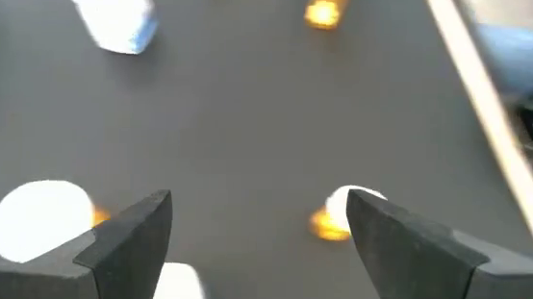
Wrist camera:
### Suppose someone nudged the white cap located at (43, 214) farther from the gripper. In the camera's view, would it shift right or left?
Left.

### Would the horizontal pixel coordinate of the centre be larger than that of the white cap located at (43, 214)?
Yes.

